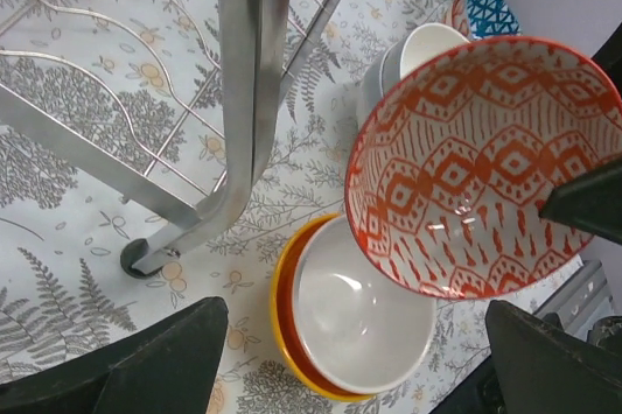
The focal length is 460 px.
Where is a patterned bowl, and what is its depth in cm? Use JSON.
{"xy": [460, 156], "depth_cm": 22.0}
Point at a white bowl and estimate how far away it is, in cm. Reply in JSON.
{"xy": [364, 329], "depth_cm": 34.3}
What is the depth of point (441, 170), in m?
0.22
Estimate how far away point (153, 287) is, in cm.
27.4
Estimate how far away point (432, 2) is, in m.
0.55
